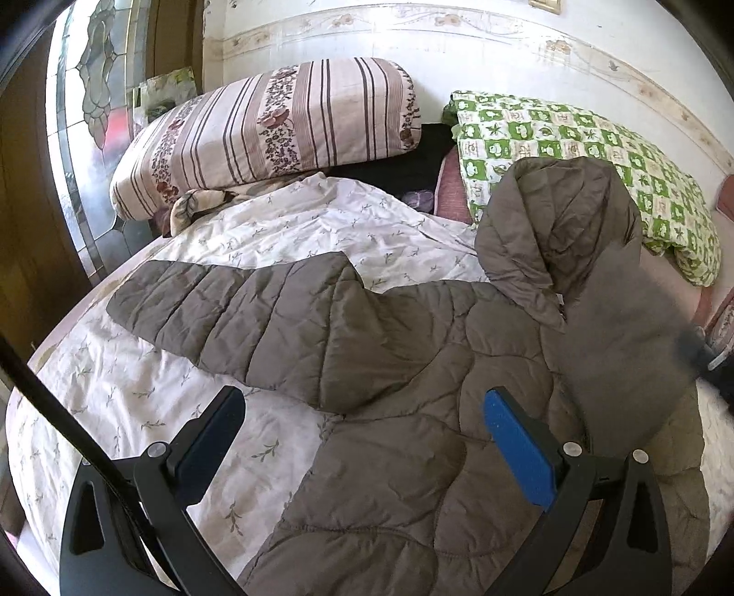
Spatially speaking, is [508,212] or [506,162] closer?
[508,212]

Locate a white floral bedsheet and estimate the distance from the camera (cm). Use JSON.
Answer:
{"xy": [138, 390], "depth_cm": 21.8}

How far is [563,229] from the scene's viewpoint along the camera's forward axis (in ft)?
1.075

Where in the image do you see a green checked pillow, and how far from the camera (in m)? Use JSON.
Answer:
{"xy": [574, 147], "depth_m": 0.323}

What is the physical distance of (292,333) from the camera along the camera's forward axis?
24.1 cm

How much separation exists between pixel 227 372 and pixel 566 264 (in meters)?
0.472

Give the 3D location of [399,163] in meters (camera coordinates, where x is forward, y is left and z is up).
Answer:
(0.537, -0.072, 0.301)

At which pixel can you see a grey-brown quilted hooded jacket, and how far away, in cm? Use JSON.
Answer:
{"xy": [413, 367], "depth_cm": 24.9}

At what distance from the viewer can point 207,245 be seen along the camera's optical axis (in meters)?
0.437

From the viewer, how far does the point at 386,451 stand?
18.5 centimetres

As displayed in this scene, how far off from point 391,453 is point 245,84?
30.89 inches

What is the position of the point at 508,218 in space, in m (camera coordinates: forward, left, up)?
(0.335, -0.193, 0.119)

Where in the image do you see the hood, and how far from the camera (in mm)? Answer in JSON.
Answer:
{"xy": [551, 220], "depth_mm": 328}

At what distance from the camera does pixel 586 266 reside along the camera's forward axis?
34.9cm

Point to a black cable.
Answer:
[59, 415]

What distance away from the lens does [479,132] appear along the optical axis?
1.290 feet

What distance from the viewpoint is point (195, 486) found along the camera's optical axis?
2.37 inches

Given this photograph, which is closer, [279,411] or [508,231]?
[279,411]

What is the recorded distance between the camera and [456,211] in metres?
0.487

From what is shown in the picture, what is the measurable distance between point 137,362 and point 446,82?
865 mm

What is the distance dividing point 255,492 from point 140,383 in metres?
0.179

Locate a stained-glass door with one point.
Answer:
[87,92]
